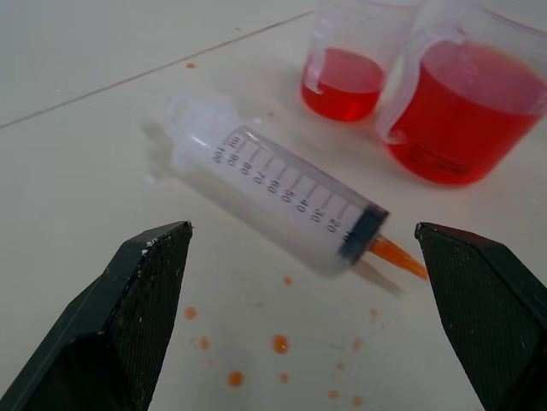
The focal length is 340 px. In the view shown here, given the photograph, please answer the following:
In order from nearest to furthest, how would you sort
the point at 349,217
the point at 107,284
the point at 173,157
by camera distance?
the point at 107,284 → the point at 349,217 → the point at 173,157

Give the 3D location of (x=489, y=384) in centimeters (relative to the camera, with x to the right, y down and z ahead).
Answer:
(4.4, 3.6, 6.8)

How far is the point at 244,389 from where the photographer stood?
0.469ft

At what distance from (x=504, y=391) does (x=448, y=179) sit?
19.1cm

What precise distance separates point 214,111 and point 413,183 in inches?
5.75

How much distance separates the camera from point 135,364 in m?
0.065

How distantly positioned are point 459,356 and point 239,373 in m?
0.097

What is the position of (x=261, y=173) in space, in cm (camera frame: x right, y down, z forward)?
(-0.6, -1.9, 18.4)

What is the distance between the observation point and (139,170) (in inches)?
8.17

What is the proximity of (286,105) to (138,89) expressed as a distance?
0.114 meters

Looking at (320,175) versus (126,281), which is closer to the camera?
(126,281)

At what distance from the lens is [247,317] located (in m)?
0.163

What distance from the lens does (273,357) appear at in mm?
153

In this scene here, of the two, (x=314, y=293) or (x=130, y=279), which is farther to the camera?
(x=314, y=293)

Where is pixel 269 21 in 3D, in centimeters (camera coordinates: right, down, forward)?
(-0.4, -19.5, 34.9)

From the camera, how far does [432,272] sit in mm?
93

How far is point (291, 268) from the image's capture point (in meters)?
0.185

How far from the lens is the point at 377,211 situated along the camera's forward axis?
169 mm

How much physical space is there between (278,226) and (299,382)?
0.085m

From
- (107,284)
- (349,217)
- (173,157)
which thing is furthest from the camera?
(173,157)

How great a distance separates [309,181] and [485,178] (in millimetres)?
162

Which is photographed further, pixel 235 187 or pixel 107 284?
pixel 235 187

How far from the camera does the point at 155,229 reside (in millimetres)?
90
